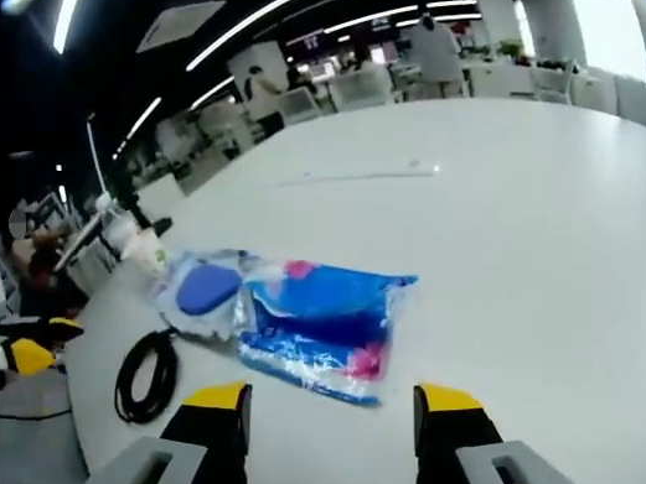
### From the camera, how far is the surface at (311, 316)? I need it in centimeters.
18.5 cm

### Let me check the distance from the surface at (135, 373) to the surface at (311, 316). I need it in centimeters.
24.1 cm

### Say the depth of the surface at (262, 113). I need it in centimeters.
291.6 cm

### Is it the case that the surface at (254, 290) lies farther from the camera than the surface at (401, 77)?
No

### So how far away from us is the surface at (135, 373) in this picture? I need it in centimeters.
22.4 cm

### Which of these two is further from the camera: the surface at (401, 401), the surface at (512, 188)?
The surface at (512, 188)

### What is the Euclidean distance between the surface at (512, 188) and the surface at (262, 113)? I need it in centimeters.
323.0 cm

